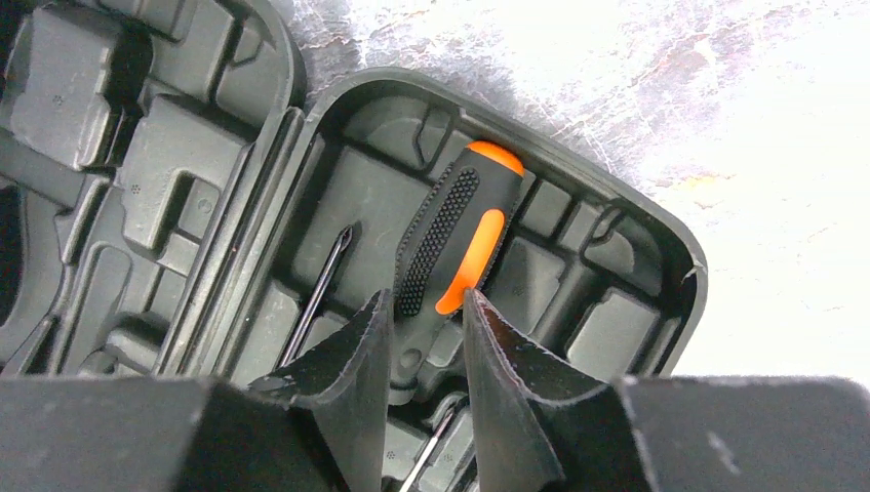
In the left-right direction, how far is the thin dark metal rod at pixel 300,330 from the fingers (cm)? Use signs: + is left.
+4.8

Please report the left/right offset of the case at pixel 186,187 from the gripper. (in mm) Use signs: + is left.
+89

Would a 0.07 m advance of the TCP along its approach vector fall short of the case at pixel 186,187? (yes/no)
no

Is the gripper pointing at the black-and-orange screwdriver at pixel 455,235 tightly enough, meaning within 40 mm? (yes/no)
yes

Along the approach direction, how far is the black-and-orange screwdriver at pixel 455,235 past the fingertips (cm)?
1.2

